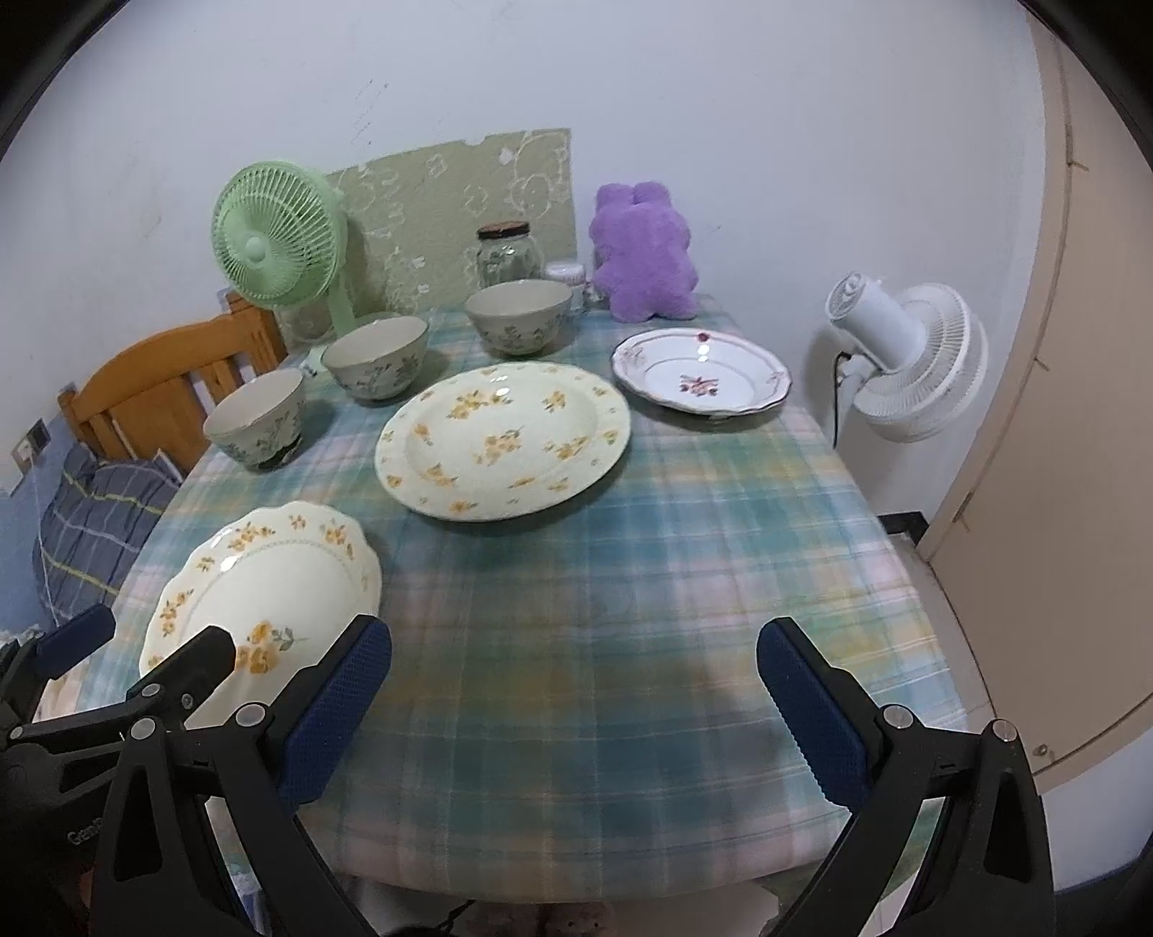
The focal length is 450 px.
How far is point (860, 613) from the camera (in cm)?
23.4
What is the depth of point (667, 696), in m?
0.214
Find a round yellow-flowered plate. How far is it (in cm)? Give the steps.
Position in the image: (505, 440)
Endpoints: (375, 470), (631, 411)
Size in pixels = sqrt((631 - 375)^2 + (470 - 411)^2) = 263 px
Real size: about 20.5 cm
Depth = focal length * real size / size in pixels = 450 * 20.5 / 263 = 35.1 cm
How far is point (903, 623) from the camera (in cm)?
22.2
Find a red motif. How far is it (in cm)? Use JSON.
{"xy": [699, 387], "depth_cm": 42.3}
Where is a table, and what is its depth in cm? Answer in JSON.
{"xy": [649, 613], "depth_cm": 25.3}
